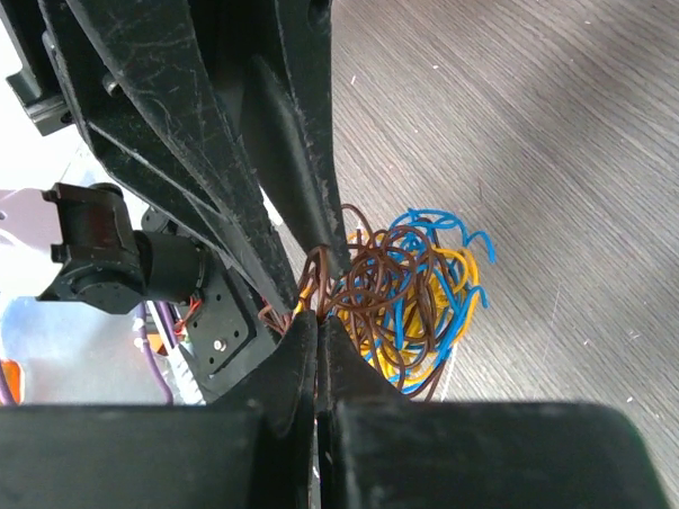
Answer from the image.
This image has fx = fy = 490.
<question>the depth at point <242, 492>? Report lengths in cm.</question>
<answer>approximately 3.5 cm</answer>
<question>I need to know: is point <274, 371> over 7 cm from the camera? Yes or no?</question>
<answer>yes</answer>
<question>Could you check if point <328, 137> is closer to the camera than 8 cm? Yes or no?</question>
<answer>no</answer>
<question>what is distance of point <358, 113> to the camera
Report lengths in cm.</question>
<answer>approximately 37.7 cm</answer>
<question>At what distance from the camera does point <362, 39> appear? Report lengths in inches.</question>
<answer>approximately 15.0 in</answer>
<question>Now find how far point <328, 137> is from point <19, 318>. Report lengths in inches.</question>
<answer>approximately 29.1 in</answer>
